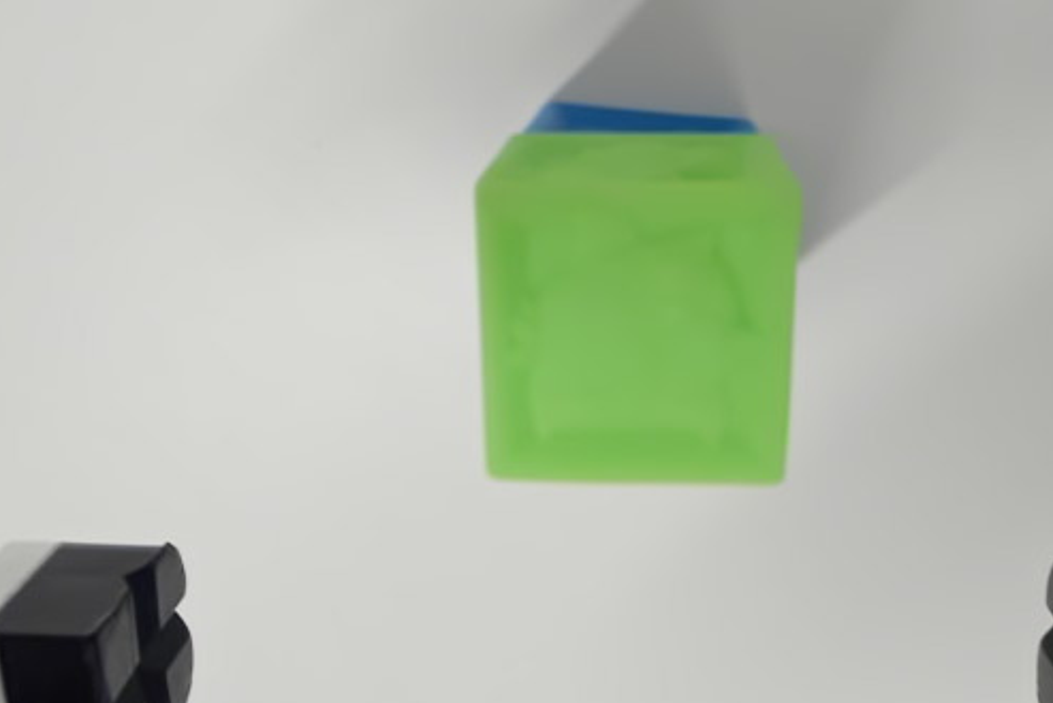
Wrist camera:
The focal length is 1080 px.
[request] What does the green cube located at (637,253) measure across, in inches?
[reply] Just about 2.1 in.
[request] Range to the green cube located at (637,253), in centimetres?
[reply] I'd estimate 17.9 cm.
